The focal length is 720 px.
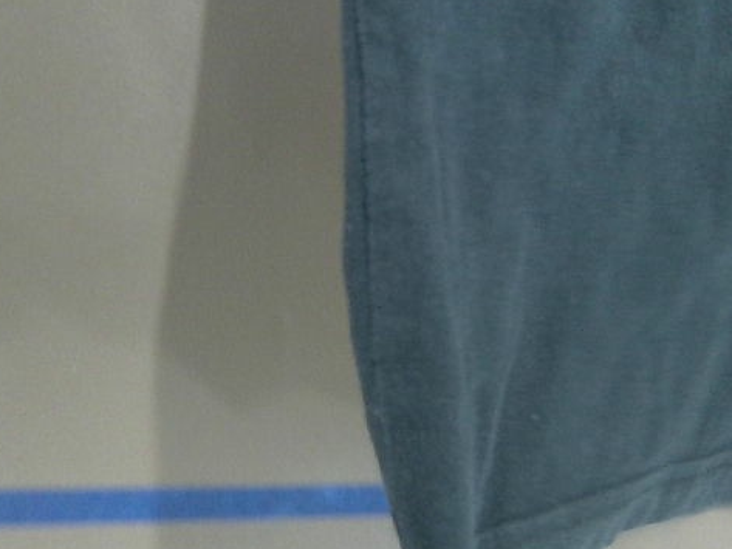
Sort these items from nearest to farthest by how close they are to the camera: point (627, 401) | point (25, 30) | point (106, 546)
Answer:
point (25, 30), point (106, 546), point (627, 401)

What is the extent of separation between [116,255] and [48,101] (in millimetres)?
36

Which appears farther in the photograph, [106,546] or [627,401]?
[627,401]

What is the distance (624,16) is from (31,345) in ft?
0.561

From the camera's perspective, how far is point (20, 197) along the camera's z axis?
0.521 feet

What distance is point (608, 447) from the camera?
214 mm

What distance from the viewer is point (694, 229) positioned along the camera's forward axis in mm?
213

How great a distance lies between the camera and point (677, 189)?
208mm

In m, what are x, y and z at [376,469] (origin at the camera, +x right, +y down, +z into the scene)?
(0.003, 0.053, 0.196)

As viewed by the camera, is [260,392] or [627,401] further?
[627,401]

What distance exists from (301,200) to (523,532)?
0.378ft

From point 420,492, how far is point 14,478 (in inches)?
3.73

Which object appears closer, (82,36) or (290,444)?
(82,36)

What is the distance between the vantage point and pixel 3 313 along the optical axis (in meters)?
0.163

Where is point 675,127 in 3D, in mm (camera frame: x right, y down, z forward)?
(90, -43, 204)

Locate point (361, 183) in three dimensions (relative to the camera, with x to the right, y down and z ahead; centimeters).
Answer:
(-0.1, -2.1, 16.2)

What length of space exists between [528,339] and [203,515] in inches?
3.86

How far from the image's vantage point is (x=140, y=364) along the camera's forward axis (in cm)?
17.3

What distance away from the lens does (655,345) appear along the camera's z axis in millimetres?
215

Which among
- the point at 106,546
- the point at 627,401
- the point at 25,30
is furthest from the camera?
the point at 627,401

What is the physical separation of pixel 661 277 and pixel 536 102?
6.8 centimetres

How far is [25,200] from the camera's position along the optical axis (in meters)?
0.159

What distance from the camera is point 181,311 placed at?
0.173m
